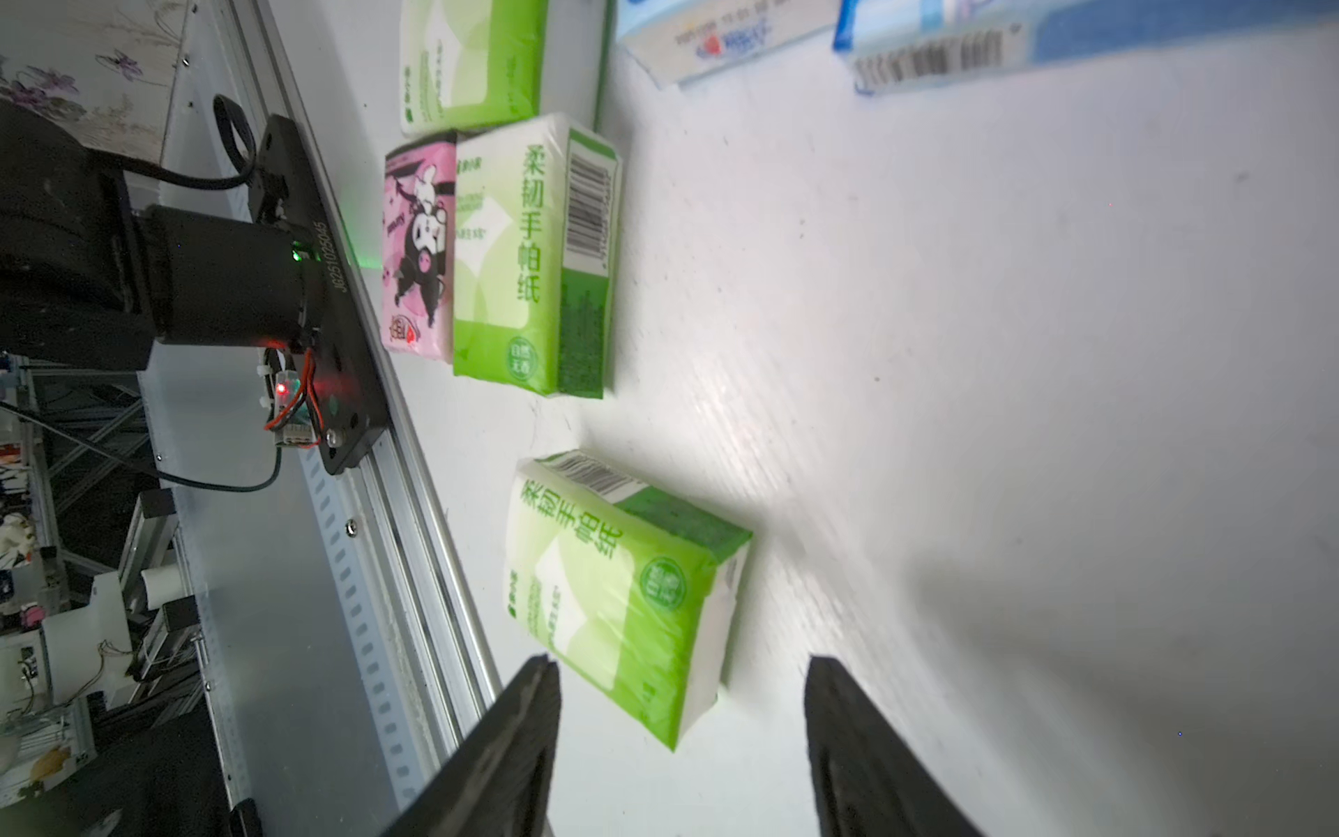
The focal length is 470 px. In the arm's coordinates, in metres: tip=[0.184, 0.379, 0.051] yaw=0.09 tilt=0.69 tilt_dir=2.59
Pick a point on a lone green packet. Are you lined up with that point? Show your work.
Lone green packet: pixel (623, 587)
Spot straight below the gripper: (761, 596)
Offset right in the image ≈ -0.027 m
Offset up in the image ≈ 0.006 m
Image right, in the arm's axes = (cos(yaw), sin(yaw)) = (cos(0.09), sin(0.09)) = (0.996, 0.090)
Image up, in the arm's axes = (-sin(yaw), cos(yaw)) = (-0.090, 0.996)
Move = offset right * image right + offset up * image up = -0.027 * (0.996, 0.090) + 0.006 * (-0.090, 0.996) = (-0.027, 0.004) m
New position = tip + move = (0.184, 0.379) + (-0.027, 0.004) = (0.157, 0.383) m
Length of the move = sqrt((-0.027)^2 + 0.004^2) = 0.027 m
Lined up (within 0.02 m)? 0.027 >= 0.02, so no
